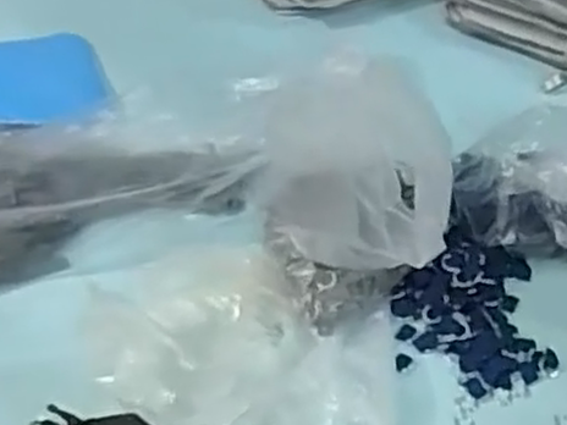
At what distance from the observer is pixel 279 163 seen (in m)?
0.859

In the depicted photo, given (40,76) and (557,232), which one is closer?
(557,232)

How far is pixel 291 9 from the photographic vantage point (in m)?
1.172

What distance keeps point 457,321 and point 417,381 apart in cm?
7.2

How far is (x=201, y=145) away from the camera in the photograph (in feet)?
3.047

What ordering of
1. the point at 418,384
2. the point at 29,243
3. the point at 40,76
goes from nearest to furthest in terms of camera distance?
1. the point at 418,384
2. the point at 29,243
3. the point at 40,76

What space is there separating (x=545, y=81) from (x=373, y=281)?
0.422m

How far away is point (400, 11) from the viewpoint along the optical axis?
1174 mm

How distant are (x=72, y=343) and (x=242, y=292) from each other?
145mm

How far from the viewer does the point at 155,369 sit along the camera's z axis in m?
0.710

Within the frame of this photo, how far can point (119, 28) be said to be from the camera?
119.7 cm

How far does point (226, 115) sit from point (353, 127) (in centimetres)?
18.3

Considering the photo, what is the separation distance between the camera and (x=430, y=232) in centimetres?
66.7

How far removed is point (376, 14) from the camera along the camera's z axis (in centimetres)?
117.1

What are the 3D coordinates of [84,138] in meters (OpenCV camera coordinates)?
(-0.190, -0.074, 0.923)

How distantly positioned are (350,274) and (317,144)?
0.443ft

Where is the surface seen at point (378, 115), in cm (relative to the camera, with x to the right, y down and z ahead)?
(8.9, -9.0, 80.3)

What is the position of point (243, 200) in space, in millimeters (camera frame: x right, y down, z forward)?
(-36, -12, 906)

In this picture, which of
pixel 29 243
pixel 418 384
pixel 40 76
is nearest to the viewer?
pixel 418 384

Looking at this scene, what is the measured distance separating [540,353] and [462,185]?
0.590 feet

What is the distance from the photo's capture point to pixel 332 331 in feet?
2.544

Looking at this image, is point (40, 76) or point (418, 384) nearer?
point (418, 384)
